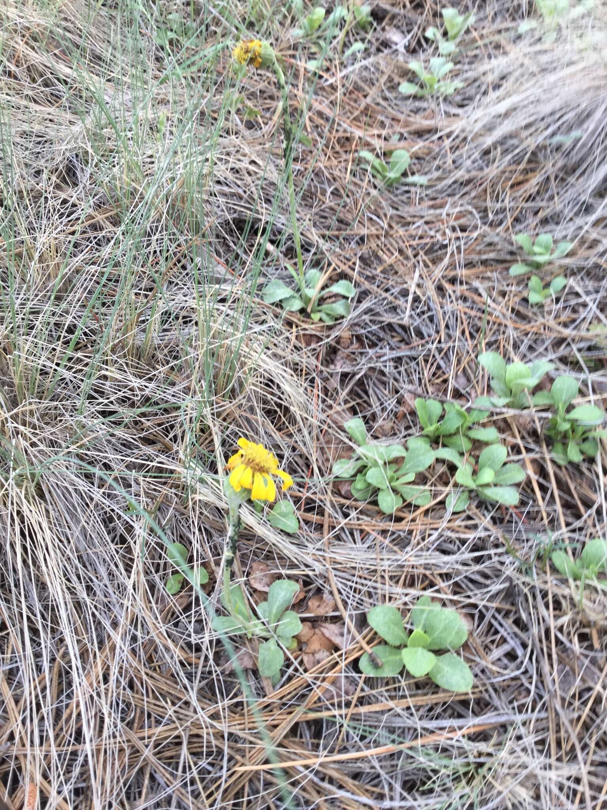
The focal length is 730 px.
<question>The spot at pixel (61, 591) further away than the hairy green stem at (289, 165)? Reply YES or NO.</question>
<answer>NO.</answer>
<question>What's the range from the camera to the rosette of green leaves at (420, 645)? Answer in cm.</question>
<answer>41.0 cm from the camera.</answer>
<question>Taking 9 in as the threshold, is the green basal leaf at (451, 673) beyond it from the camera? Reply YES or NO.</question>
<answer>YES.</answer>
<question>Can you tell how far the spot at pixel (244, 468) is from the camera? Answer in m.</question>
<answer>The depth is 0.379 m.</answer>
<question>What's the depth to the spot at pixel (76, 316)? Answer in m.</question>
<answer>Around 0.516 m.</answer>
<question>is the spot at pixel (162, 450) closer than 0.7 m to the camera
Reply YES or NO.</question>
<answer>YES.</answer>
